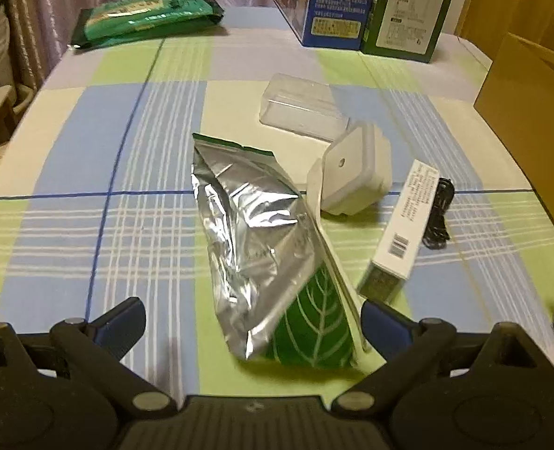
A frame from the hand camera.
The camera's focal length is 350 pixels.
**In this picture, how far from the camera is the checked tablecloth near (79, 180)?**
26.0 cm

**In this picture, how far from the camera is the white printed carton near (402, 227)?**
22.5 cm

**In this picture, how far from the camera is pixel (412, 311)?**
22.9 cm

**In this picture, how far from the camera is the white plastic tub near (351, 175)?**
24.1 cm

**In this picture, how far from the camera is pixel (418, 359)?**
7.8 cm

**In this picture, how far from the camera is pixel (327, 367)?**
18.2 cm

